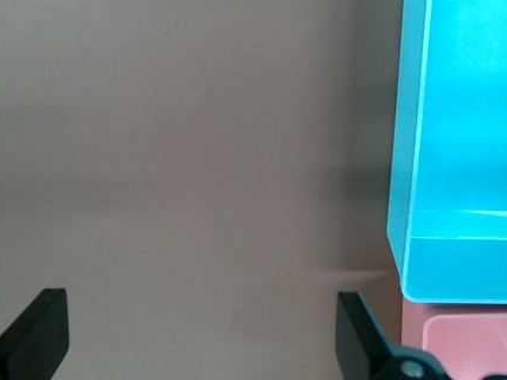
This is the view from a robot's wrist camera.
Is the gap between the fingertips and the blue bin at (x=500, y=211) smaller than 60 cm? True or false?
True.

